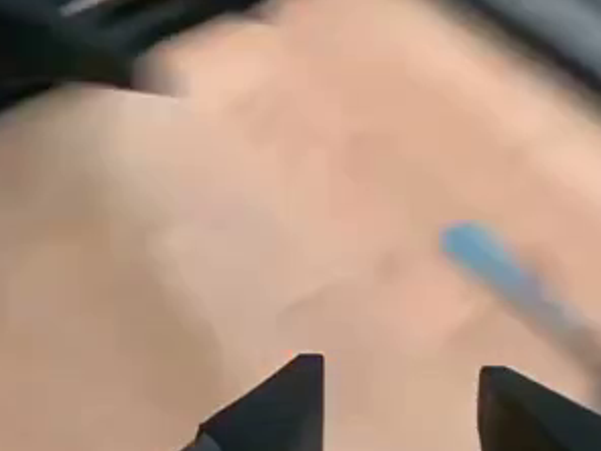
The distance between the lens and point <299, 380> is 9 cm.
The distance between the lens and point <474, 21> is 52 cm.
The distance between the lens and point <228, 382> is 35 cm.
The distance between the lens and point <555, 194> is 39 cm.
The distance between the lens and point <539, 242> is 37 cm.
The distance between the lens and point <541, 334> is 33 cm.
